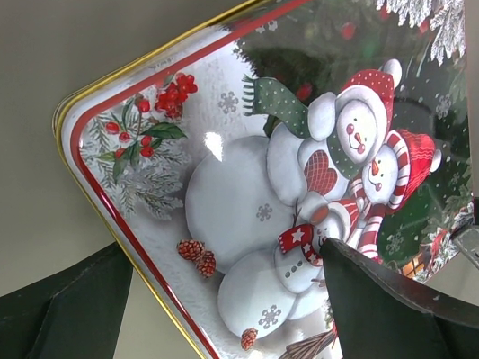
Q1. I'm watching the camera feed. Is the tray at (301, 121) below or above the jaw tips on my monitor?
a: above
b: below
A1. a

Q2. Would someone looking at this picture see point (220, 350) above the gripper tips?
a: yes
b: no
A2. b

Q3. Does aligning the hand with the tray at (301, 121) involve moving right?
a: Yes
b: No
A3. a

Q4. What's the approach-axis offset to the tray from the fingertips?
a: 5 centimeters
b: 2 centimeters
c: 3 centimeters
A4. b

